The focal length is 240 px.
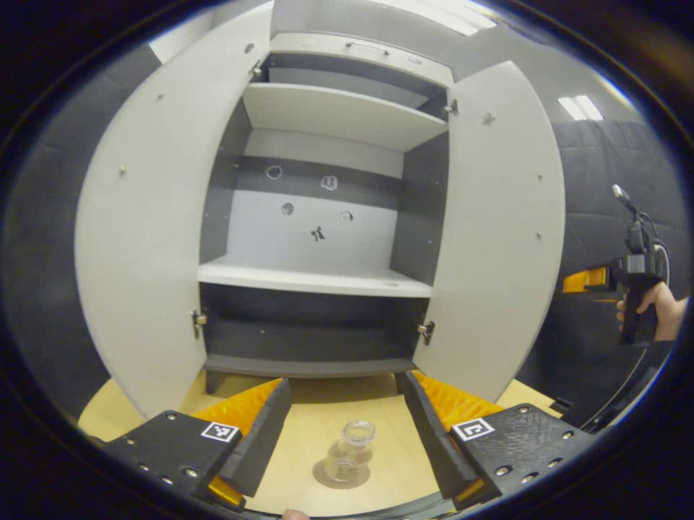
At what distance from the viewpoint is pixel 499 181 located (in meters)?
0.322

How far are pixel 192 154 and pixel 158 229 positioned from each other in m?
0.139

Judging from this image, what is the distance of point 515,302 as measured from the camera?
278 mm

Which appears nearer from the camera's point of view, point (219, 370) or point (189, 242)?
point (189, 242)

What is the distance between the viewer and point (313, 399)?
0.462m

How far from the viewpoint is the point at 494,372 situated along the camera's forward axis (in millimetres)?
279

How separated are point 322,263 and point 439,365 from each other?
459mm

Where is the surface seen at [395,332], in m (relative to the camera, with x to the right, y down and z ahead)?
(0.139, 0.234, 0.617)

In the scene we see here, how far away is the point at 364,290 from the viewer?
17.46 inches

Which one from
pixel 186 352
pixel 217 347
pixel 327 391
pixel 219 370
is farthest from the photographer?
pixel 327 391

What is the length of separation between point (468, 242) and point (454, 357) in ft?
0.841

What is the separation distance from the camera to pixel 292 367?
1.405 ft

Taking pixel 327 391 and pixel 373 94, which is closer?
pixel 327 391

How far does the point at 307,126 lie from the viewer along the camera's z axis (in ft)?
1.896

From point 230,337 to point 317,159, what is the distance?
61.6 cm

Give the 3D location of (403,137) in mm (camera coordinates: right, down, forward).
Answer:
(170, -416, 587)

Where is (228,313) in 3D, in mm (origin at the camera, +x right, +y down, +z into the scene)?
(-368, 186, 631)

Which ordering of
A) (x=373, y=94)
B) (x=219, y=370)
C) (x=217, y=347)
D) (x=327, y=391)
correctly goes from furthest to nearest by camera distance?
(x=373, y=94) > (x=327, y=391) > (x=217, y=347) > (x=219, y=370)

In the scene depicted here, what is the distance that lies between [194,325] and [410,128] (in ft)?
2.372

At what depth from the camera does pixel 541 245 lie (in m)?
0.244

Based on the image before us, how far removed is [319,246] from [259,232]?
7.34 inches

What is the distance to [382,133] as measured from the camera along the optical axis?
58.2 centimetres

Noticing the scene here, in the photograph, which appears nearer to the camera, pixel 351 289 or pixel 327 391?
pixel 351 289
